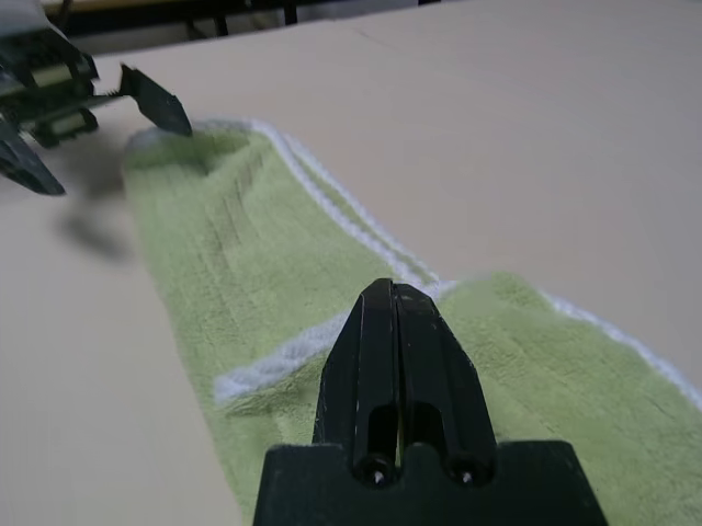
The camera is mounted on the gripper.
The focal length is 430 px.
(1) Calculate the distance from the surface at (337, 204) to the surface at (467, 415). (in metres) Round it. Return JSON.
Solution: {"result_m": 0.18}
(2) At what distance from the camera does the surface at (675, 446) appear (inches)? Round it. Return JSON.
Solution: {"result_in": 5}
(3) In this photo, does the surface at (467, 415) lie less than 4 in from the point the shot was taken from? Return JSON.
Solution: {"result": true}
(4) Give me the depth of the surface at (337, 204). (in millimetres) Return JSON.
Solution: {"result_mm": 245}
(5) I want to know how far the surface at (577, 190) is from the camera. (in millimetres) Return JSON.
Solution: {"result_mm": 264}
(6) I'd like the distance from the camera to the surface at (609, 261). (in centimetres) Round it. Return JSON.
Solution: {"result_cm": 22}
